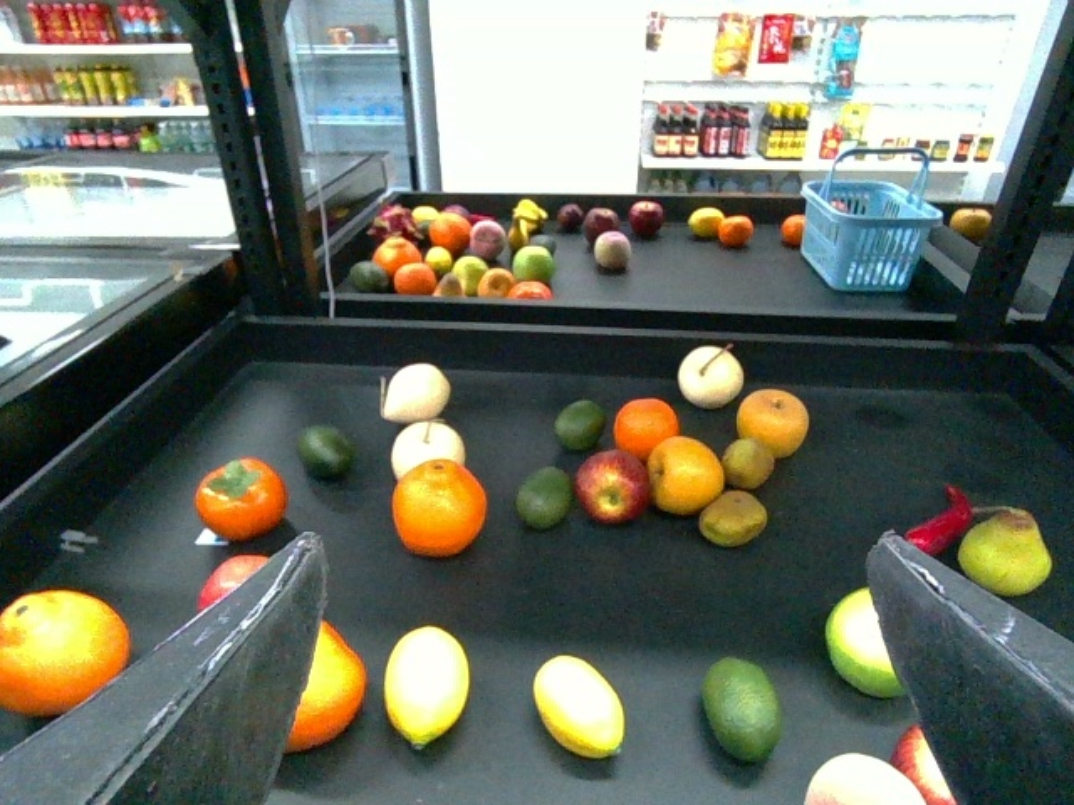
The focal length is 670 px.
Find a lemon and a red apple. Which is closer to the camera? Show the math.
Lemon: pixel (427, 683), depth ≈ 51.2 cm
Red apple: pixel (613, 487), depth ≈ 72.7 cm
Compare the depths: 51.2 < 72.7
Closer: lemon
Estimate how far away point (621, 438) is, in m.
0.84
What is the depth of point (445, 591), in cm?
66.5
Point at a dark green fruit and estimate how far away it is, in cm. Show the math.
Position in the image: (739, 706)
Edge pixels: (709, 725), (777, 695)
Size in the image = √((777 - 709)² + (725 - 695)²) = 74 px
True size ≈ 5.7 cm
Depth = focal length · true size / size in the image = 670 · 5.7 / 74 = 51.6 cm
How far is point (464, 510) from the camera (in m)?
0.68
